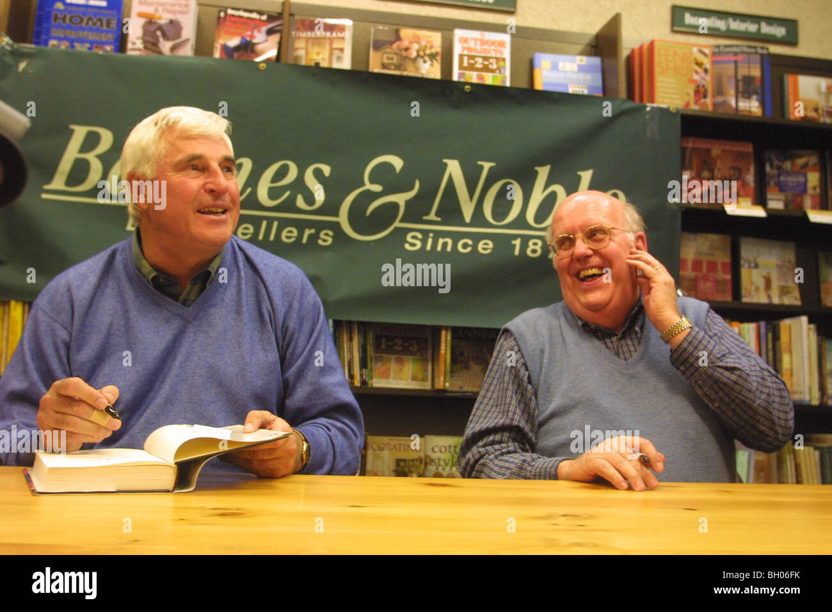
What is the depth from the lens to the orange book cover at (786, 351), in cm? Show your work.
Opposite edges: (786, 320), (789, 390)
Physical span across the view ~ 28.3 cm
Span in the image = sqrt((789 - 786)**2 + (390 - 320)**2) = 70 px
Focal length ~ 680 px
Distance = focal length * physical span / span in the image = 680 * 28.3 / 70 = 274.9 cm
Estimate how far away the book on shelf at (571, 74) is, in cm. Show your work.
Opposite edges: (532, 72), (602, 76)
Physical span across the view ~ 29.6 cm
Span in the image = sqrt((602 - 532)**2 + (76 - 72)**2) = 70 px
Distance = focal length * physical span / span in the image = 680 * 29.6 / 70 = 287.5 cm
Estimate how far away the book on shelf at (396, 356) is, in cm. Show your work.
Opposite edges: (400, 324), (400, 388)
Physical span across the view ~ 25.1 cm
Span in the image = 388 - 324 = 64 px
Distance = focal length * physical span / span in the image = 680 * 25.1 / 64 = 266.7 cm
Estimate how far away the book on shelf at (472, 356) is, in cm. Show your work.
Opposite edges: (472, 328), (472, 393)
Physical span across the view ~ 26.2 cm
Span in the image = 393 - 328 = 65 px
Distance = focal length * physical span / span in the image = 680 * 26.2 / 65 = 274.1 cm
